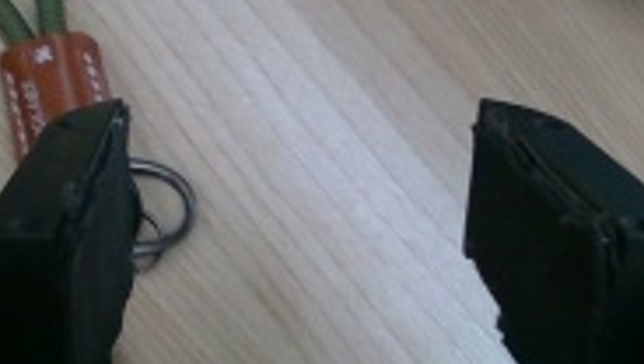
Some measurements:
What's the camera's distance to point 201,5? 19.7 cm.
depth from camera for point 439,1 20.6 cm.
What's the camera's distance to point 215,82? 19.4 cm.
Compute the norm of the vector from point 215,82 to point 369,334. 7.3 cm.
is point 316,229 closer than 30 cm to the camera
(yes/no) Yes.
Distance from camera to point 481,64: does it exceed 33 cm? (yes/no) No.
